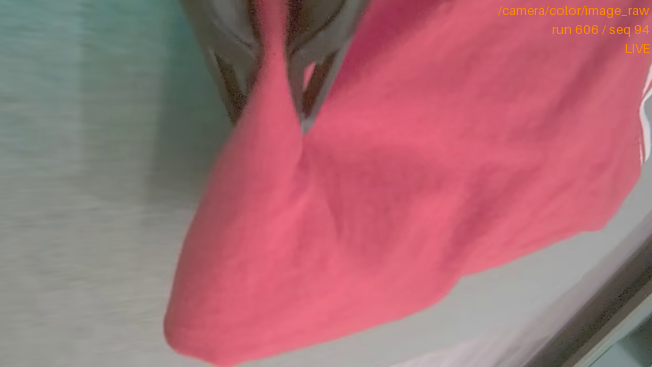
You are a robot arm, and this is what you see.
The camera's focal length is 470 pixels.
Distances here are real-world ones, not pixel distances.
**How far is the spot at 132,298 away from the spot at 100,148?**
Close to 6.8 cm.

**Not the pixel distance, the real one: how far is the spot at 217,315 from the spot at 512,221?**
Close to 10.3 cm.

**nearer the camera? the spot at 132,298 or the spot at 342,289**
The spot at 342,289, it seems.

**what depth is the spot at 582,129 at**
Somewhere near 15.4 cm.

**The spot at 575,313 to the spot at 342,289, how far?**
About 235.9 cm.

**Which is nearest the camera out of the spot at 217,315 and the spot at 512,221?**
Closer: the spot at 217,315

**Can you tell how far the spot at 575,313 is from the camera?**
Roughly 215.9 cm from the viewpoint.

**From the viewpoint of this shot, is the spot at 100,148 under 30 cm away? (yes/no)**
yes

